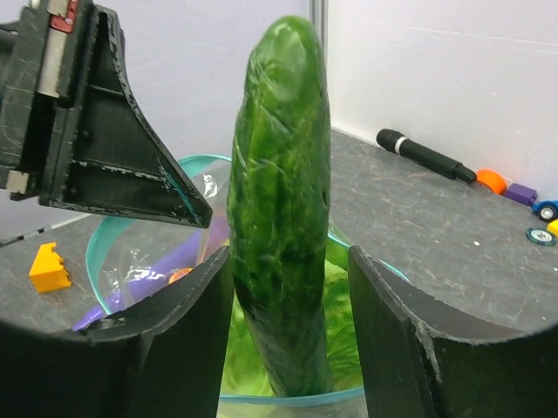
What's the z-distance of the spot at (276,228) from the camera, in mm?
117 millimetres.
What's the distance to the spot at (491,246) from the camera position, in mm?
515 millimetres.
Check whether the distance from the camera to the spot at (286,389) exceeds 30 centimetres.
Nope.
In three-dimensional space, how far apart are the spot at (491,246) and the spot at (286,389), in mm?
465 millimetres.
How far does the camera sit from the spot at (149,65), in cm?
67.6 centimetres.
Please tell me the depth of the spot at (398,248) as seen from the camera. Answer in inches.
20.6 inches.
